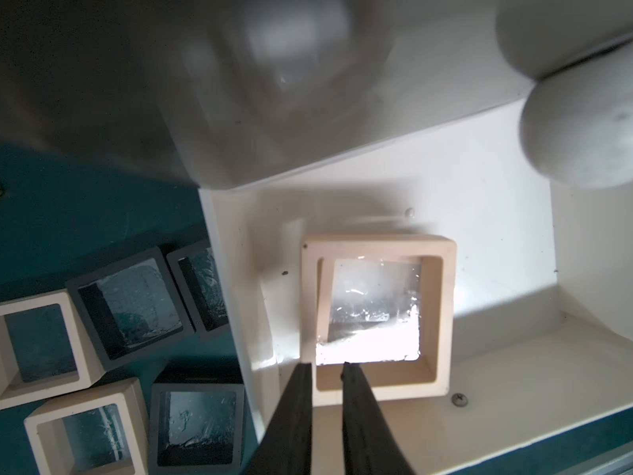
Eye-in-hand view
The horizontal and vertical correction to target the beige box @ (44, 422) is 213 millimeters left and 120 millimeters down.
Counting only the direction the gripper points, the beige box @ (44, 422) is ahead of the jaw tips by 54 millimeters.
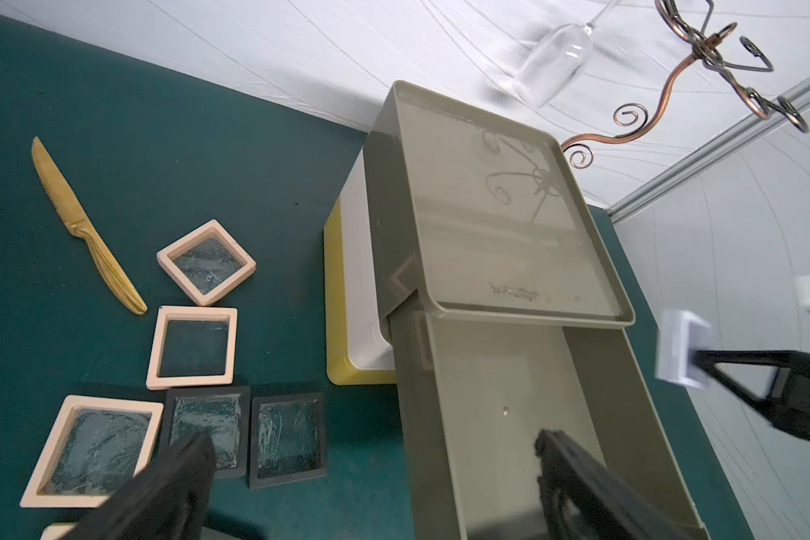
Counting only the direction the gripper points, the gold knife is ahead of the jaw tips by 258 millimeters.
